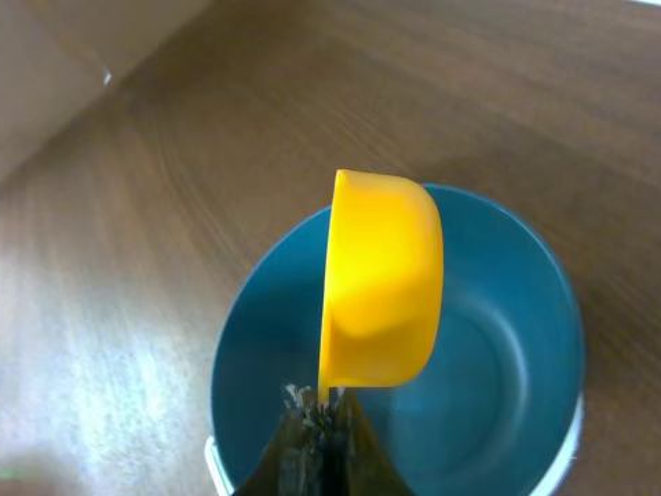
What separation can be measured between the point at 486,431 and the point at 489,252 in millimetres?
85

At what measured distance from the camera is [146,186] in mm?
562

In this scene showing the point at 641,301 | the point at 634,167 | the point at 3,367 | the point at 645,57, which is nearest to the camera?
the point at 641,301

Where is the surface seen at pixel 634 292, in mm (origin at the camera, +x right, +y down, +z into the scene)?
(173, 26, 253)

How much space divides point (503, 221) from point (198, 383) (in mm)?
269

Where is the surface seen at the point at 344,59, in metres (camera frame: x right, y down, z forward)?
(0.017, -0.218, 0.517)

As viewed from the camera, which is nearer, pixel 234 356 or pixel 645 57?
pixel 234 356

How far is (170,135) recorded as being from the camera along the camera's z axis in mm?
608

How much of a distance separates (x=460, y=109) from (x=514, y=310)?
231mm

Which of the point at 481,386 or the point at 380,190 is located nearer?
the point at 380,190

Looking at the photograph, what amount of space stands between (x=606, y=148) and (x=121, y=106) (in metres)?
0.716

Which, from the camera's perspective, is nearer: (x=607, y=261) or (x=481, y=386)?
(x=481, y=386)

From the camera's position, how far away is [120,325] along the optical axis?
43.9 centimetres

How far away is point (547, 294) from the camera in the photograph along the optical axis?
0.184 metres

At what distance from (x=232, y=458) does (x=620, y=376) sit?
202mm

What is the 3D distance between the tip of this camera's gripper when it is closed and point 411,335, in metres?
0.024

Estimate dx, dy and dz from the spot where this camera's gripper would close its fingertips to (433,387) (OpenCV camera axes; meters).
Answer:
(0.054, 0.039, 0.140)

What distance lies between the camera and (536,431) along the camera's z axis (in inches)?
7.12

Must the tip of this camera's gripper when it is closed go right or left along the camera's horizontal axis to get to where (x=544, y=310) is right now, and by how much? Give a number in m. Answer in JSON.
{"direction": "right", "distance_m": 0.090}

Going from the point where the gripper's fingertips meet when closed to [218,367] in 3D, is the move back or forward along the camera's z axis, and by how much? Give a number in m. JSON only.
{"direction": "forward", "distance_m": 0.132}

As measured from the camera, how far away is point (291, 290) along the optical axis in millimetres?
262

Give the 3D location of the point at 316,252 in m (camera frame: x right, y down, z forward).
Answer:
(-0.008, 0.003, 0.260)

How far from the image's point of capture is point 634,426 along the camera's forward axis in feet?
0.725

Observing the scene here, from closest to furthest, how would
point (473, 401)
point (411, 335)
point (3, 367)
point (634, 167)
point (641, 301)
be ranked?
point (411, 335)
point (473, 401)
point (641, 301)
point (634, 167)
point (3, 367)

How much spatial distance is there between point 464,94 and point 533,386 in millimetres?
283

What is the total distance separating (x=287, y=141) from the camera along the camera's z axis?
1.580ft

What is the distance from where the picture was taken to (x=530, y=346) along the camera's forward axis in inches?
8.16
